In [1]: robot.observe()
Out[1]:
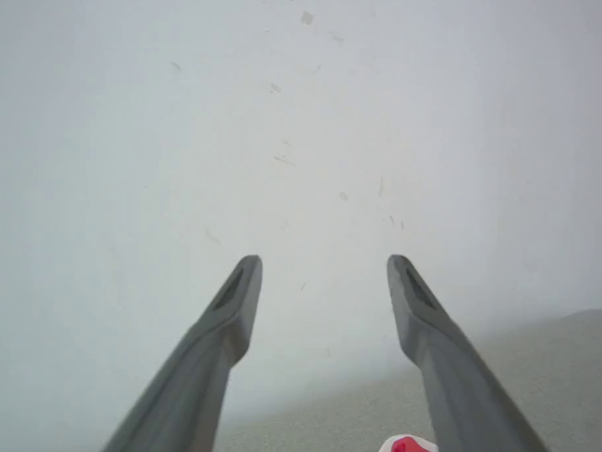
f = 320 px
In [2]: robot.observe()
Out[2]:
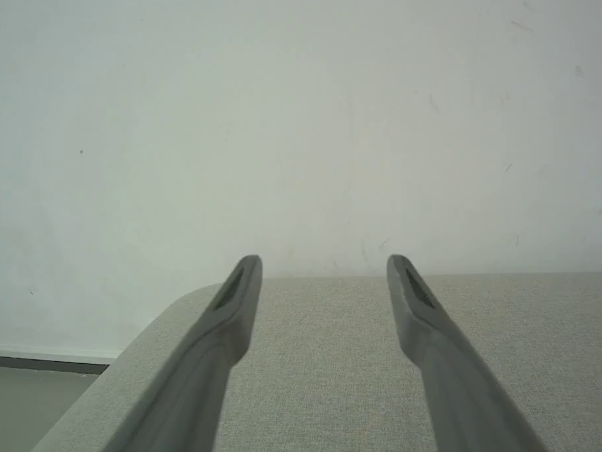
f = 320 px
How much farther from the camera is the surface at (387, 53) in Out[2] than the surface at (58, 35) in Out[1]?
81 mm.
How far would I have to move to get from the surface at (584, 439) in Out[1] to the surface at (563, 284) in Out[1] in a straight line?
~449 mm.
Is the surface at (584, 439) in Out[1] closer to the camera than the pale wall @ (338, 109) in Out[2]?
Yep.
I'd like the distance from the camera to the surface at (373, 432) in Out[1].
~357 mm.
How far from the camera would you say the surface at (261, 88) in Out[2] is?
~514 mm.
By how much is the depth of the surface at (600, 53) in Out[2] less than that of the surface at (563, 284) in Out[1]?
247 mm.
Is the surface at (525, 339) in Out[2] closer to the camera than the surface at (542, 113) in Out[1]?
Yep.
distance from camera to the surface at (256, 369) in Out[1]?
~520 mm.
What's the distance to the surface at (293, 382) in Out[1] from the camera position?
~539 mm.
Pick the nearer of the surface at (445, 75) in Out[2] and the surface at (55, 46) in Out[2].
The surface at (445, 75) in Out[2].
